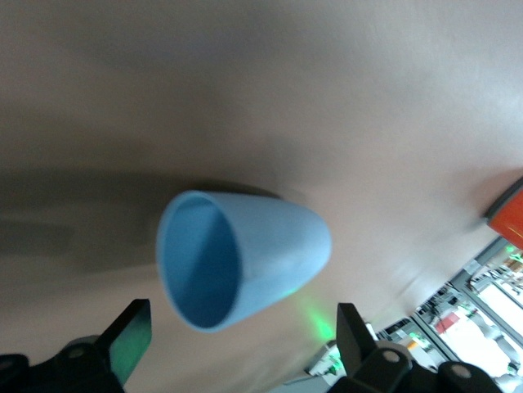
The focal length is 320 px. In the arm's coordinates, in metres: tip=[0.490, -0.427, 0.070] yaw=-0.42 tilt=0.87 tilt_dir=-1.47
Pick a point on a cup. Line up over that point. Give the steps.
Cup: at (261, 253)
Spot straight below the gripper: (239, 311)
Error right in the picture ≈ 0.021 m
Error up in the picture ≈ 0.025 m
Picture right, in the arm's axes = (cos(yaw), sin(yaw)) = (cos(-0.42), sin(-0.42)) = (0.913, -0.408)
Picture up, in the arm's axes = (-sin(yaw), cos(yaw)) = (0.408, 0.913)
Move = error right × picture right + error up × picture up = 0.021 × (0.913, -0.408) + 0.025 × (0.408, 0.913) = (0.029, 0.014) m
New position = tip + move = (0.490, -0.427) + (0.029, 0.014) = (0.519, -0.413) m
Length of the move = √(0.029² + 0.014²) = 0.032 m
Lined up already (within 0.02 m)? 0.032 ≥ 0.02, so no
